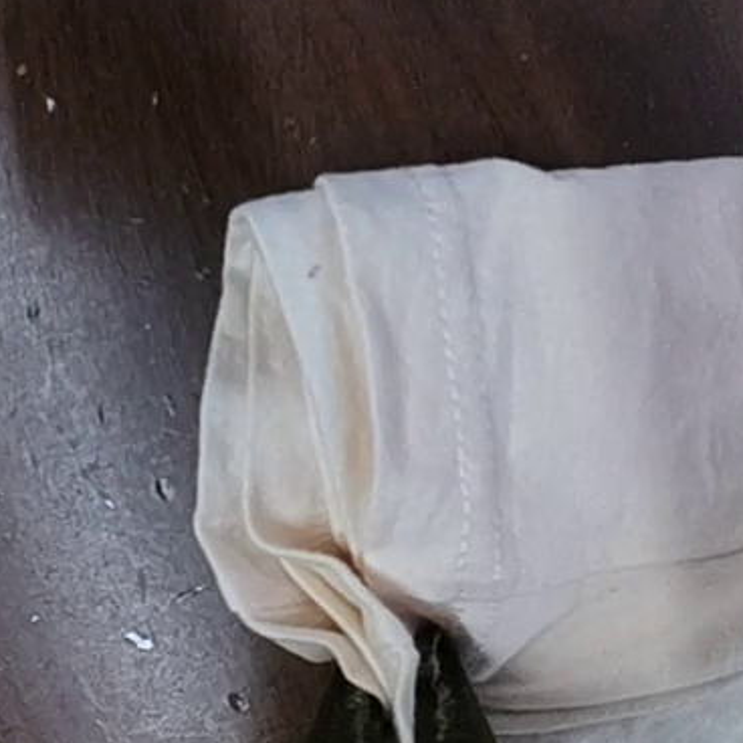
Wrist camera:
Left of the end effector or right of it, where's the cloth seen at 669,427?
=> Right.
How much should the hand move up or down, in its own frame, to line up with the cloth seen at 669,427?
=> Up: 3.3 cm.
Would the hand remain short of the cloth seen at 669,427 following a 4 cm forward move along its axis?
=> No.
